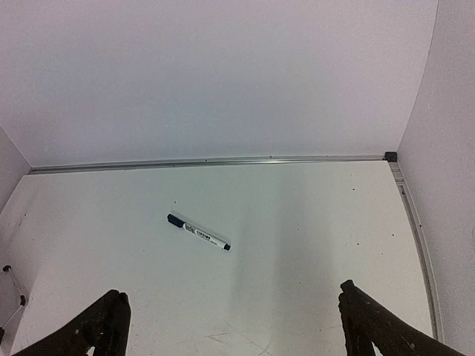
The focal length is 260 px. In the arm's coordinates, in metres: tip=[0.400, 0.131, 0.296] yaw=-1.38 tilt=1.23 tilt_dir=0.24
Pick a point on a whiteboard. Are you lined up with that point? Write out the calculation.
Whiteboard: pixel (307, 228)
Where the gripper would land, going straight down: (264, 354)
Error right in the picture ~ 0.092 m
Error up in the picture ~ 0.210 m
Picture right, in the arm's axes = (cos(yaw), sin(yaw)) = (cos(-1.38), sin(-1.38)) = (0.190, -0.982)
Picture up, in the arm's axes = (-sin(yaw), cos(yaw)) = (0.982, 0.190)
Move = error right * picture right + error up * picture up = 0.092 * (0.190, -0.982) + 0.210 * (0.982, 0.190) = (0.224, -0.050) m
New position = tip + move = (0.400, 0.131) + (0.224, -0.050) = (0.624, 0.081) m
Distance to move = sqrt(0.224**2 + (-0.050)**2) = 0.230 m
Lined up (within 0.02 m)? 0.230 >= 0.02, so no
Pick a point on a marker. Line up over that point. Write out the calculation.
Marker: pixel (177, 222)
Where the gripper would land, going straight down: (264, 354)
Error right in the picture ~ -0.150 m
Error up in the picture ~ 0.242 m
Picture right, in the arm's axes = (cos(yaw), sin(yaw)) = (cos(-1.38), sin(-1.38)) = (0.190, -0.982)
Picture up, in the arm's axes = (-sin(yaw), cos(yaw)) = (0.982, 0.190)
Move = error right * picture right + error up * picture up = -0.150 * (0.190, -0.982) + 0.242 * (0.982, 0.190) = (0.209, 0.193) m
New position = tip + move = (0.400, 0.131) + (0.209, 0.193) = (0.609, 0.324) m
Distance to move = sqrt(0.209**2 + 0.193**2) = 0.284 m
Already lined up (within 0.02 m)? 0.284 >= 0.02, so no
